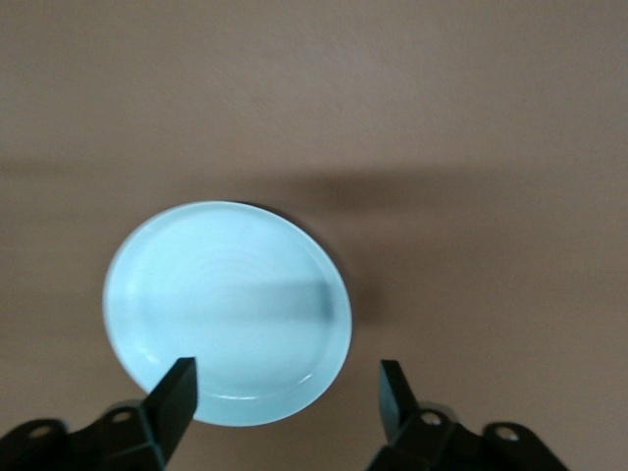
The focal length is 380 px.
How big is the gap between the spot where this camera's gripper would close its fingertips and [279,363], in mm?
150

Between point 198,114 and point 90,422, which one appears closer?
point 198,114

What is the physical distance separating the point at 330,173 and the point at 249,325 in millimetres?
134

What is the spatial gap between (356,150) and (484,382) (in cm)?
21.1

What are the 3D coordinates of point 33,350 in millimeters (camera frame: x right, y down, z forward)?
(-241, 97, 320)

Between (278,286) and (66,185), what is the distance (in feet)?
0.572

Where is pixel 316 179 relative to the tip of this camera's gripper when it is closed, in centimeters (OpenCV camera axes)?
(1.1, -10.1, 10.4)

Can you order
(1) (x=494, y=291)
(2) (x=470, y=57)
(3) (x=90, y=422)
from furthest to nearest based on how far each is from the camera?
(3) (x=90, y=422) > (1) (x=494, y=291) > (2) (x=470, y=57)

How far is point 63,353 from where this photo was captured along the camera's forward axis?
32.0 cm

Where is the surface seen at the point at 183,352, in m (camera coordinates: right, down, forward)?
(-0.108, 0.095, 0.309)

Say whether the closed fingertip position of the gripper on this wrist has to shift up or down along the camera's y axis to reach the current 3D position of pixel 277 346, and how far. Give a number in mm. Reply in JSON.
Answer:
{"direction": "down", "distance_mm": 28}

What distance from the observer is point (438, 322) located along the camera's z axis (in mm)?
292

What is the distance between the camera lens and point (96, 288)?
0.989 ft

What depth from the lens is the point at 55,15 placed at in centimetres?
24.9

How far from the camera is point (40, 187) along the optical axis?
28.1cm

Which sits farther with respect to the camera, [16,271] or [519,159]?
[16,271]

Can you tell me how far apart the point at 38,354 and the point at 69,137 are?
0.620ft

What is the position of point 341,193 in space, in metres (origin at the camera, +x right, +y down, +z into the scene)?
(0.018, -0.031, 0.270)

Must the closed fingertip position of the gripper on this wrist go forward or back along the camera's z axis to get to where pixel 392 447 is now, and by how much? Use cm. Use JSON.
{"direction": "back", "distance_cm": 7.2}

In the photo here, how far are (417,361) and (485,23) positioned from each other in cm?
24.4

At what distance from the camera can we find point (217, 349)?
1.006 feet

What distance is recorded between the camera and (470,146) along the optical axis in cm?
25.6

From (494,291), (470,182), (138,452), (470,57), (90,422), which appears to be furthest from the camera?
(90,422)

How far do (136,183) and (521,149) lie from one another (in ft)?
0.890

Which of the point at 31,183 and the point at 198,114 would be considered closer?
the point at 198,114

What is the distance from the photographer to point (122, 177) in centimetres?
27.6

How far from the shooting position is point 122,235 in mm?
288
